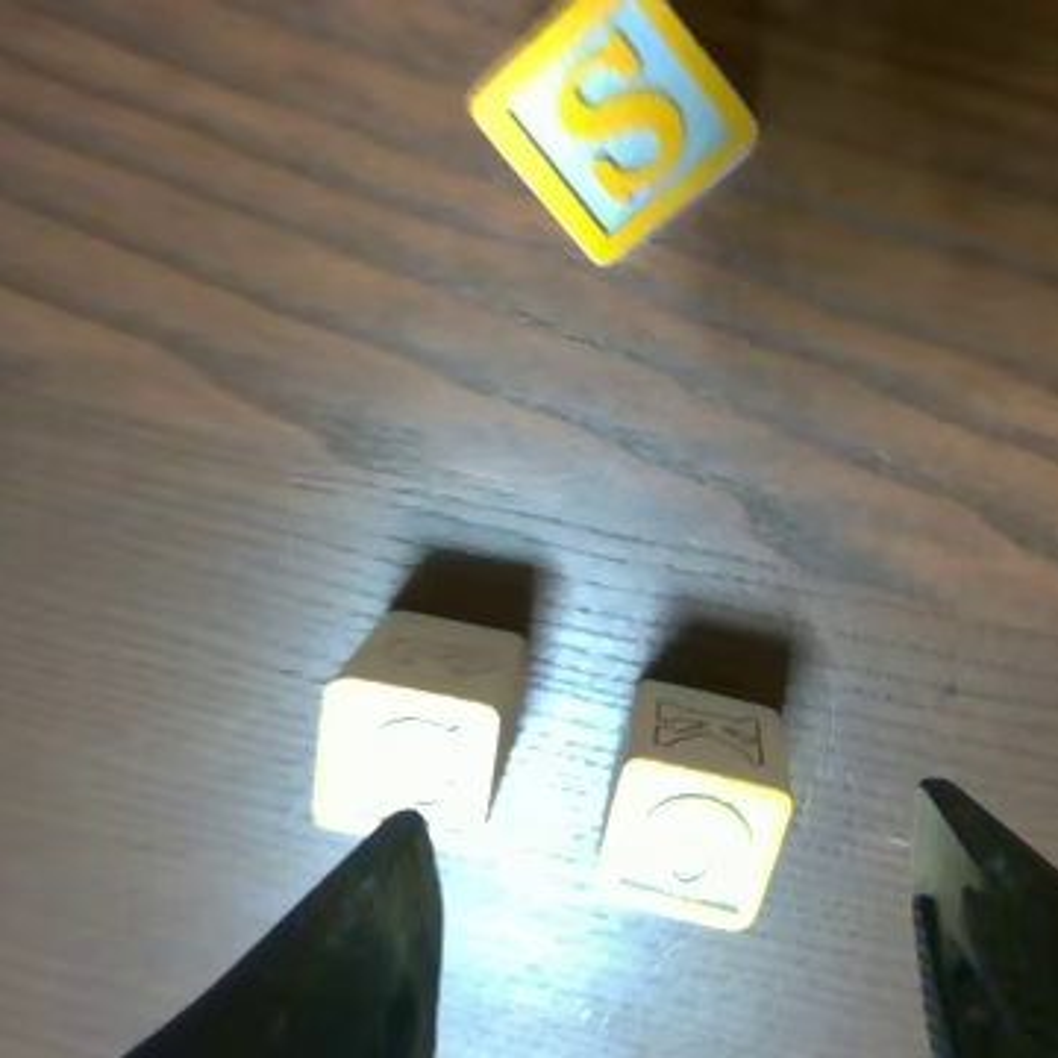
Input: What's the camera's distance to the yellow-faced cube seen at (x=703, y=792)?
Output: 16.2 centimetres.
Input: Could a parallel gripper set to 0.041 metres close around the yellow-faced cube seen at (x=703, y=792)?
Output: Yes.
